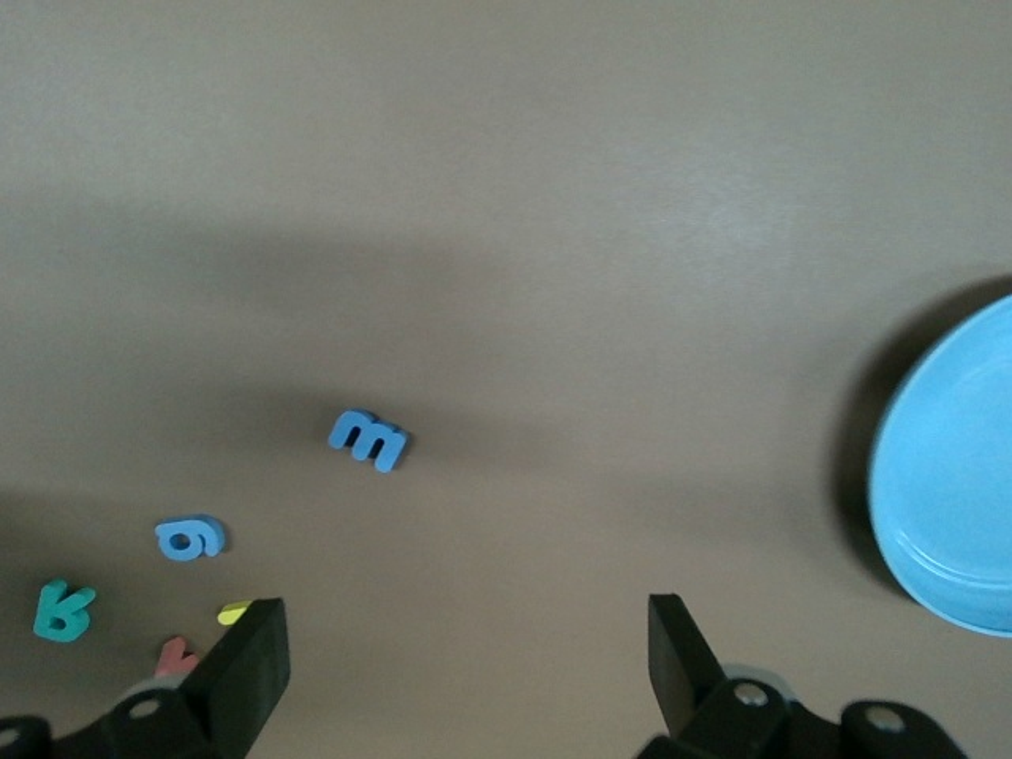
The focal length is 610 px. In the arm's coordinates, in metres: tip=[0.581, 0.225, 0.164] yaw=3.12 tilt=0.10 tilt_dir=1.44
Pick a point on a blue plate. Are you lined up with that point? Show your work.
Blue plate: at (940, 497)
Going straight down, the gripper lands at: (489, 425)
Offset right in the image ≈ 0.248 m
Offset up in the image ≈ -0.043 m
Image right, in the arm's axes = (cos(yaw), sin(yaw)) = (cos(3.12), sin(3.12)) = (-1.000, 0.022)
Image up, in the arm's axes = (-sin(yaw), cos(yaw)) = (-0.022, -1.000)
Move = offset right · image right + offset up · image up = 0.248 · (-1.000, 0.022) + (-0.043) · (-0.022, -1.000) = (-0.247, 0.048) m
Target = tip + move = (0.581, 0.225) + (-0.247, 0.048) = (0.334, 0.273) m
Distance to move = √((-0.247)² + 0.048²) = 0.252 m
Lined up (within 0.02 m)? 0.252 ≥ 0.02, so no
